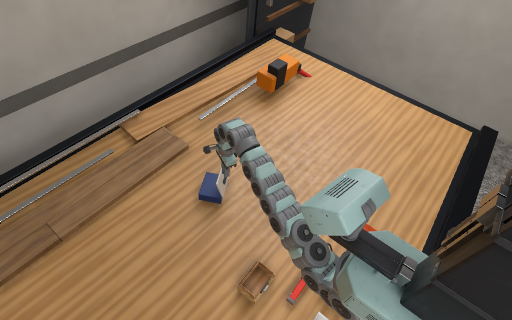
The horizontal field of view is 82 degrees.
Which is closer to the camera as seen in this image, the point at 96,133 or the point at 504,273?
the point at 504,273

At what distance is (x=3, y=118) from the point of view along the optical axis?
5.885 ft

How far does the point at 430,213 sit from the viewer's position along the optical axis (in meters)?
1.620

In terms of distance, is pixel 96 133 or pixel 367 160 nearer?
pixel 96 133

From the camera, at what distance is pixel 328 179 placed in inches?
67.27

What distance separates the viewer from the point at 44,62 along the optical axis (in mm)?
1810

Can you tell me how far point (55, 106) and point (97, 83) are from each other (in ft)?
1.058

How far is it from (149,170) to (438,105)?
3483mm

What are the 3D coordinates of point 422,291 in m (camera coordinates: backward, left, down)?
(-0.566, -0.319, 0.252)

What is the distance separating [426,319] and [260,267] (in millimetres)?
813

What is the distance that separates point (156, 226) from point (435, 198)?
5.029 ft

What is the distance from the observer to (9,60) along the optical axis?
166.2 cm

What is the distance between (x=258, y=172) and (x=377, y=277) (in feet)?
1.481

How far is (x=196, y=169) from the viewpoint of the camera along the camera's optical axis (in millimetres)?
1670

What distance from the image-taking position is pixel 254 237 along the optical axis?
1.438 m

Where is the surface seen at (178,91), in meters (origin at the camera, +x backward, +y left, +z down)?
(-2.100, 0.551, -0.487)

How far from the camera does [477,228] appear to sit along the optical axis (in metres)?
0.453

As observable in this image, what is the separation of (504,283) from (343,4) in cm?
384.1

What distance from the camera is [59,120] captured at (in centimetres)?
208.5

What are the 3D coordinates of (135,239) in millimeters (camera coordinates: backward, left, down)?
(-1379, 562, 371)

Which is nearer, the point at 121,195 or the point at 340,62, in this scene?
the point at 121,195

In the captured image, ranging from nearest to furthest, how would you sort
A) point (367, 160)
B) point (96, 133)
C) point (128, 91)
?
point (96, 133)
point (367, 160)
point (128, 91)

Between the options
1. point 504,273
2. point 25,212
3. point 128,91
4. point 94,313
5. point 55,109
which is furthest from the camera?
point 128,91
